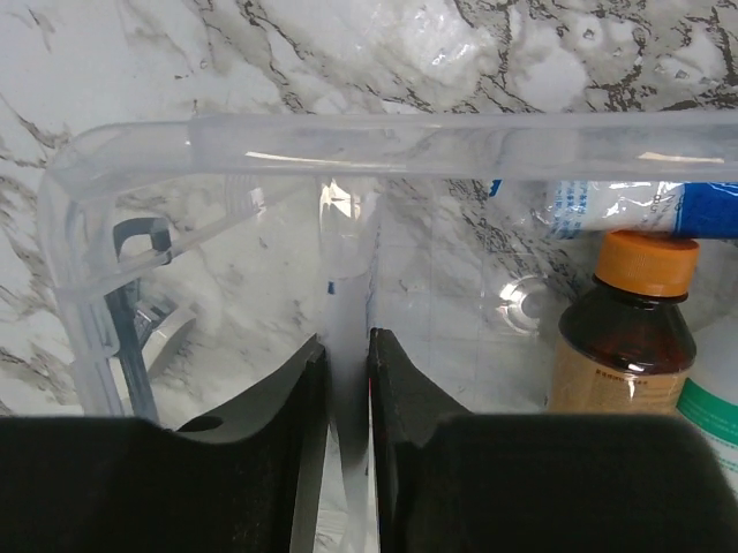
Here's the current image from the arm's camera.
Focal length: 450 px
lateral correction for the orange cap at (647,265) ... 9.5 centimeters to the right
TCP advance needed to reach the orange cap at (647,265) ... 1.4 centimeters
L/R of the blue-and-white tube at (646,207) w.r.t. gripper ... right
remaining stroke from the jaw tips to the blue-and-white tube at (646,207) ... 2.5 centimeters
